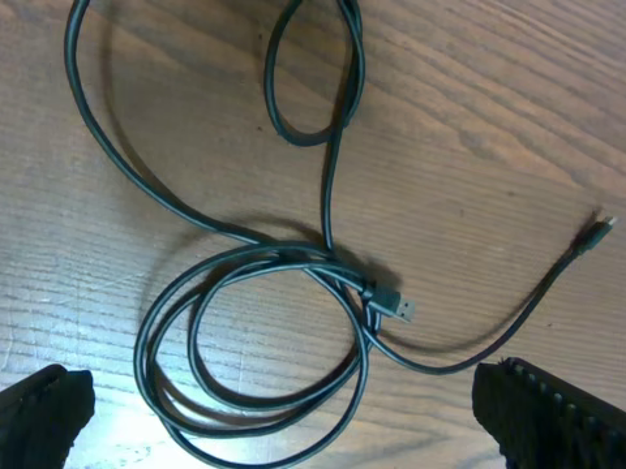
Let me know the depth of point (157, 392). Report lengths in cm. about 21.4 centimetres
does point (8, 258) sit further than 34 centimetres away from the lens nope
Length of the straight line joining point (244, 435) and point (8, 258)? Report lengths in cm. about 15.1 centimetres
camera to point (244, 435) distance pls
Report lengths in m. about 0.230 metres
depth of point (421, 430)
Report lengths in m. about 0.274 metres
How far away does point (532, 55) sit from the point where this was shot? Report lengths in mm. about 274 millimetres
